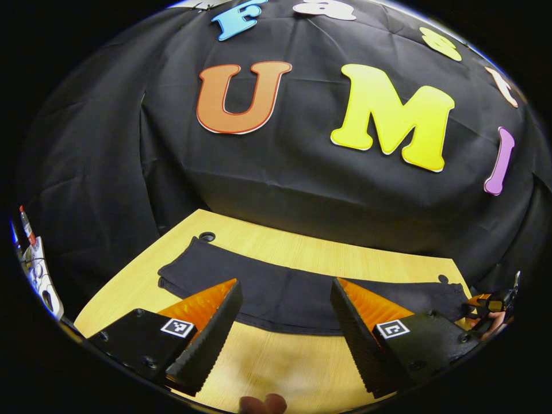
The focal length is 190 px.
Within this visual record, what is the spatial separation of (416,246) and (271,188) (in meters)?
0.578

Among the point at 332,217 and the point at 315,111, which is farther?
the point at 332,217

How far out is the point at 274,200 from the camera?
552mm

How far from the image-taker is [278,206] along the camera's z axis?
562 millimetres

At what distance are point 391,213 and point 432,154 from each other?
244 millimetres

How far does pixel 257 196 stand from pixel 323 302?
38.4 centimetres

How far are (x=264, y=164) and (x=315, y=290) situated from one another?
402 millimetres

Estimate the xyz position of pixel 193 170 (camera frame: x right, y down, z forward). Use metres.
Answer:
(-0.286, -0.142, 0.579)

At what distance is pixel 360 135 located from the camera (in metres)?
0.399

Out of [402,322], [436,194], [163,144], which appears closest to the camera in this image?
[402,322]

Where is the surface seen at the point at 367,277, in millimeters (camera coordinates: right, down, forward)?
(259, 231, 447)

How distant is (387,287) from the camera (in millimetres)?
382

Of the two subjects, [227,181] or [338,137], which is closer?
[338,137]

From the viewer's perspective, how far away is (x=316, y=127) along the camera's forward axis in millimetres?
421

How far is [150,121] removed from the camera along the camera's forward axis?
0.503 metres

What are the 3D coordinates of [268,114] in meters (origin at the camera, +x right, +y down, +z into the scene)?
(-0.026, -0.284, 0.442)

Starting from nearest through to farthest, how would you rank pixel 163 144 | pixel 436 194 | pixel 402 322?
pixel 402 322, pixel 436 194, pixel 163 144

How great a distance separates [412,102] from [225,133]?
53.9 cm

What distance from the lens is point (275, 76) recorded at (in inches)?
15.17

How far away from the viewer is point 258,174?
0.523m

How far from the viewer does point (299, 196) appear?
525 millimetres

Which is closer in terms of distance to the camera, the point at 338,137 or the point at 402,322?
the point at 402,322

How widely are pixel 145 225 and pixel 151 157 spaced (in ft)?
1.134
